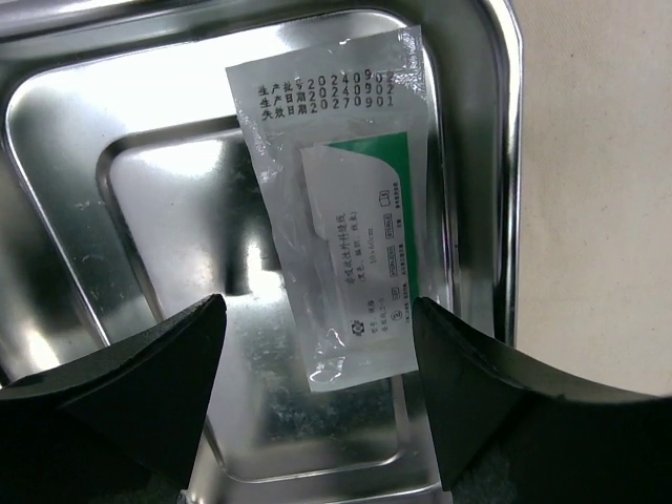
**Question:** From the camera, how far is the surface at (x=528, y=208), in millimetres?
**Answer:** 145 millimetres

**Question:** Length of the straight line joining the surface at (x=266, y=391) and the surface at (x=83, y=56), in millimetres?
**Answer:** 136 millimetres

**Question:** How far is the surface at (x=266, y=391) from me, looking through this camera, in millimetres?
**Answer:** 176 millimetres

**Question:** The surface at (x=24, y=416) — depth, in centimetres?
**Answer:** 5.4 centimetres

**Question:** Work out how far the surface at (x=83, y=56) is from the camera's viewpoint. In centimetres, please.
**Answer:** 11.4 centimetres

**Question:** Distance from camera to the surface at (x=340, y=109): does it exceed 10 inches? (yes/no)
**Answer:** No

